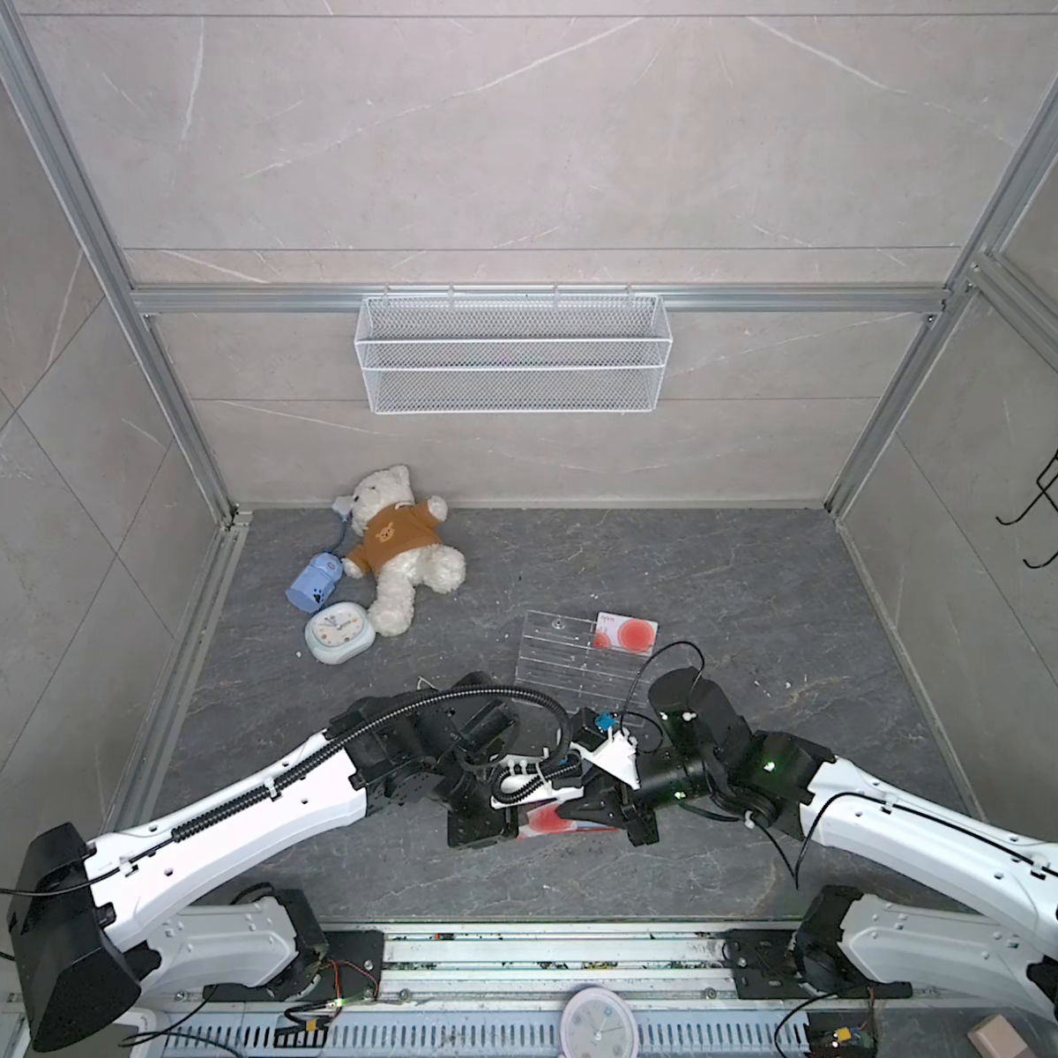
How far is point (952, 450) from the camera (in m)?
0.976
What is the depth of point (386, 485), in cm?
113.3
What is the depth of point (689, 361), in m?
1.042
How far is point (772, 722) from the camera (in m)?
0.959
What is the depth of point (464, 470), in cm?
119.7
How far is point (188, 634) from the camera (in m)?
1.102
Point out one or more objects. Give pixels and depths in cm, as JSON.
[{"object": "pink white credit card", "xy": [612, 631], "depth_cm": 94.4}, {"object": "clear acrylic card stand", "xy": [558, 647], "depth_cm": 96.9}, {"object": "blue small bottle", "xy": [311, 589], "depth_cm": 104.6}, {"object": "white wire mesh basket", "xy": [443, 361], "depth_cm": 90.1}, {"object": "white teddy bear orange shirt", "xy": [397, 547], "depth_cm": 106.7}, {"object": "pink block", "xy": [995, 1037], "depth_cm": 69.0}]
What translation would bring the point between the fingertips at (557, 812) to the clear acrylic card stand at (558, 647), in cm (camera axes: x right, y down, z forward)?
2.3, -14.9, 25.7
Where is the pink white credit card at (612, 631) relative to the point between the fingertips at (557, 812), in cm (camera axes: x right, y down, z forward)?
10.0, -17.6, 23.1
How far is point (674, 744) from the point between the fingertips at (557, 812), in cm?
16.3
